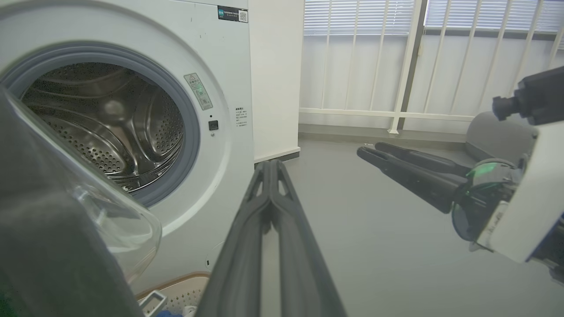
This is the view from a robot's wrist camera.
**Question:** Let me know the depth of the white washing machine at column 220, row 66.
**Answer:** 0.46 metres.

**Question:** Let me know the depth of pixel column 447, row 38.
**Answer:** 1.44 metres.

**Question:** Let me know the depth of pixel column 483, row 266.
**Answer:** 0.69 metres.

